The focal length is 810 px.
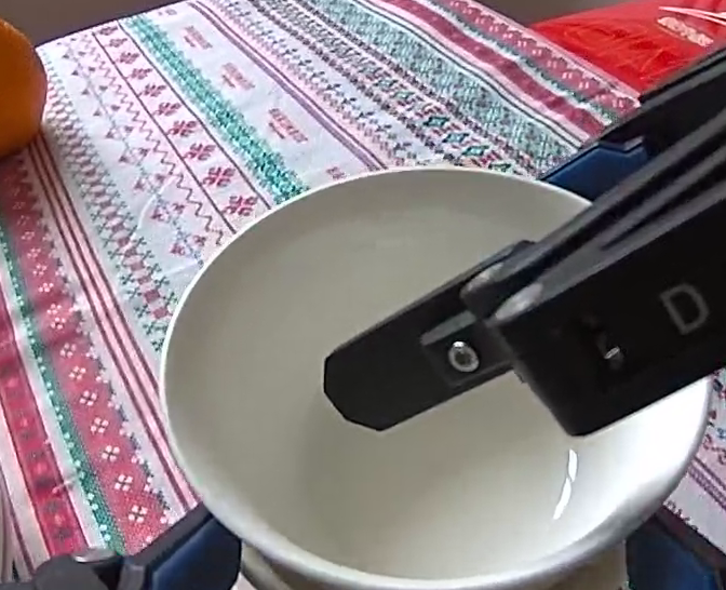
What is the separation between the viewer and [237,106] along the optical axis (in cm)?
44.5

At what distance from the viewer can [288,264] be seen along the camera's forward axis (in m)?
0.184

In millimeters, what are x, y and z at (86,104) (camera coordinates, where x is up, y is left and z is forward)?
(115, 168, 460)

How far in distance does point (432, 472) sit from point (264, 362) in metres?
0.046

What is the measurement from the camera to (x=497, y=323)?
95 millimetres

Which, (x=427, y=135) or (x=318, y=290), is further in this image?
(x=427, y=135)

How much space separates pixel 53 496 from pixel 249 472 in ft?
0.452

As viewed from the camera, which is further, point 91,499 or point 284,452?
point 91,499

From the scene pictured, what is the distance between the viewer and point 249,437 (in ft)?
0.544

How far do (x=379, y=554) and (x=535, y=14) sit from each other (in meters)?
1.064

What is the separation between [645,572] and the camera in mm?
121

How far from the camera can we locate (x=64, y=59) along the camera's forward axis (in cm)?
50.4

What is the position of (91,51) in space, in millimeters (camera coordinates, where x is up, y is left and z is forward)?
(166, 188, 513)

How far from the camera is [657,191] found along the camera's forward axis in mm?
103

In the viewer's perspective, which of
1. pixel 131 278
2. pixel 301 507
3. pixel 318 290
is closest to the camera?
pixel 301 507

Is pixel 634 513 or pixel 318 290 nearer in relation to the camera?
pixel 634 513

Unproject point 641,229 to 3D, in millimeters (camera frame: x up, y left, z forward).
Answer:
(8, -32, 90)

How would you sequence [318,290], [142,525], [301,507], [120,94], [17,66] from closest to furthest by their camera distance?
[301,507] → [318,290] → [142,525] → [17,66] → [120,94]

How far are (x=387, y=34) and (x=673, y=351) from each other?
1.473 ft

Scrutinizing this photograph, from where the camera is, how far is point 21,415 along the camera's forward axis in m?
0.288

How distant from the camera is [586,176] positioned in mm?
184

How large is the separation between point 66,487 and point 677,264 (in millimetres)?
239
